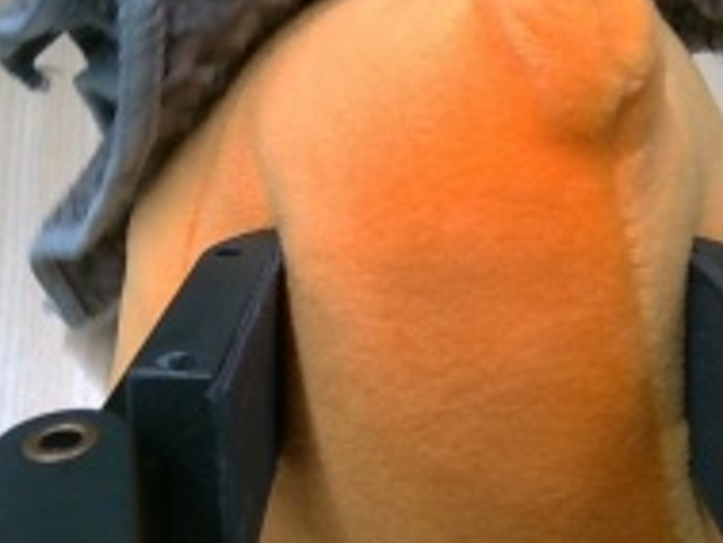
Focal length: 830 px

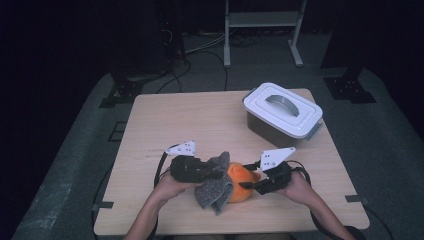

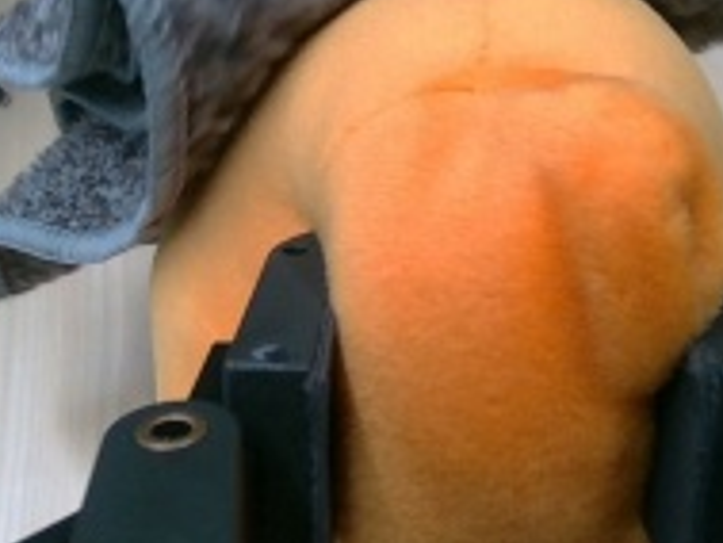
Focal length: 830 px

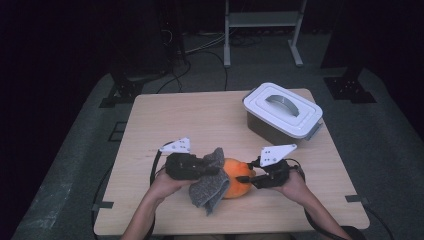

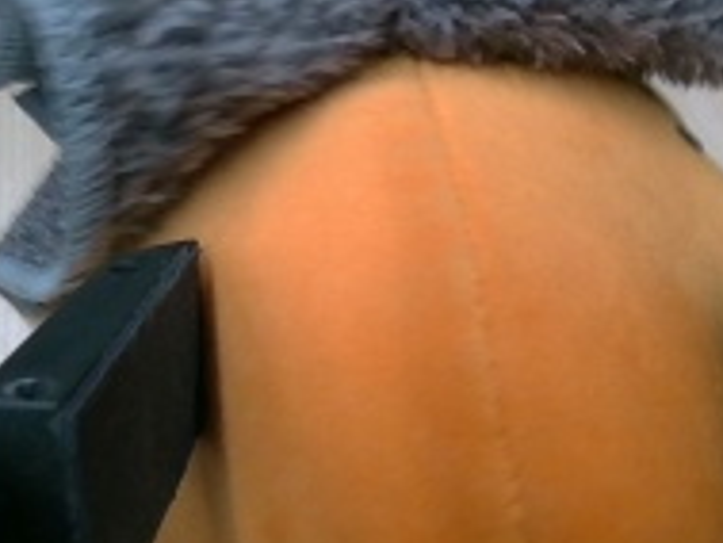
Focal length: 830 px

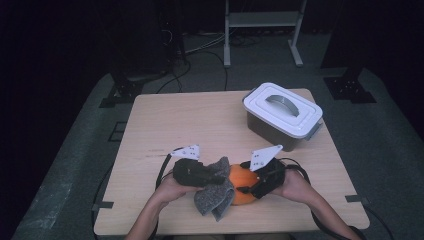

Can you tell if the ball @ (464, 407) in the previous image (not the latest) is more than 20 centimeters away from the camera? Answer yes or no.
No.
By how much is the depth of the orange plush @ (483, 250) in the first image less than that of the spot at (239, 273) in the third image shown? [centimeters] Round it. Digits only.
3
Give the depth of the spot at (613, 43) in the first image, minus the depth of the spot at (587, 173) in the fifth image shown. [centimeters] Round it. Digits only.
-3
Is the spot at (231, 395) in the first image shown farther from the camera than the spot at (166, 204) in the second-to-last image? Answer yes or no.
No.
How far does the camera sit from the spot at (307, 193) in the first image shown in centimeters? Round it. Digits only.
9
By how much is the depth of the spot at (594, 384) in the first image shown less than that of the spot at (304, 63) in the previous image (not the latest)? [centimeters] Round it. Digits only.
2
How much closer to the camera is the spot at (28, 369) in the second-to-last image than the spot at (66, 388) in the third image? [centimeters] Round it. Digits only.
17
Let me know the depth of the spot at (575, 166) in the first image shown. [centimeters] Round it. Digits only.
8
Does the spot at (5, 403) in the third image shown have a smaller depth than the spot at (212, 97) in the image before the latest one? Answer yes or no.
No.
